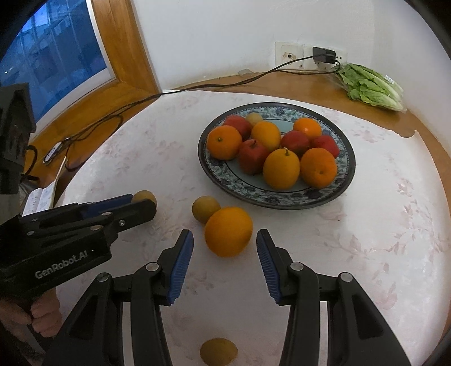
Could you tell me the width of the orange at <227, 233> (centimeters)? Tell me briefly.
About 3.7 cm.
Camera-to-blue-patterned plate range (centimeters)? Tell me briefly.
15.6 cm from the camera.
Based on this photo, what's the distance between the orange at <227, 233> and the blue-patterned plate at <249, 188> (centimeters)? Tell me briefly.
roughly 5.6 cm
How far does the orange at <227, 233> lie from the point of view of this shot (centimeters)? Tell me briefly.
Close to 11.4 cm.
